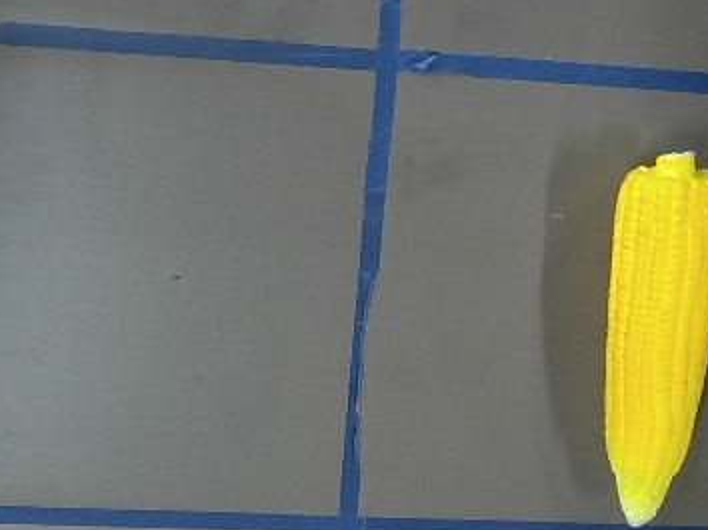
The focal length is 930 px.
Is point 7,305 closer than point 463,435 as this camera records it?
Yes

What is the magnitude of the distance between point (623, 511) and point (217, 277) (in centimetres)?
25.1

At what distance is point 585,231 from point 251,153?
16.8 centimetres

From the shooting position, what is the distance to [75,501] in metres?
0.477

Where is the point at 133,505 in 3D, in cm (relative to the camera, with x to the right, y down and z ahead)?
(-11.4, 12.4, 48.0)

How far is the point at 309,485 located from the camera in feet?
1.584

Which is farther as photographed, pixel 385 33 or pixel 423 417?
pixel 423 417

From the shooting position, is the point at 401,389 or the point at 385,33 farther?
the point at 401,389

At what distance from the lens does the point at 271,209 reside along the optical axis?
44.7cm

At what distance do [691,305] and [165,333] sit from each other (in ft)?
0.823

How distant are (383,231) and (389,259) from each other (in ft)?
0.047

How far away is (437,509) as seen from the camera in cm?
49.1

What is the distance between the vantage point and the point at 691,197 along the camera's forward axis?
0.415 m

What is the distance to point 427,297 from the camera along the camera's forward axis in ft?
1.518

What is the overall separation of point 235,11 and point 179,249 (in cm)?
11.5

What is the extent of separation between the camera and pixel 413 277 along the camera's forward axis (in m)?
0.460

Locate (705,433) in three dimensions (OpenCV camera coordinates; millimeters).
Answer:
(187, 89, 490)

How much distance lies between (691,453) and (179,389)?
272 millimetres

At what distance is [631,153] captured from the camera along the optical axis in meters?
0.451

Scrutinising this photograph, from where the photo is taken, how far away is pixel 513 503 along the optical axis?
49.3 cm

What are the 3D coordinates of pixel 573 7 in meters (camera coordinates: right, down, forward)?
(0.102, -0.121, 0.433)
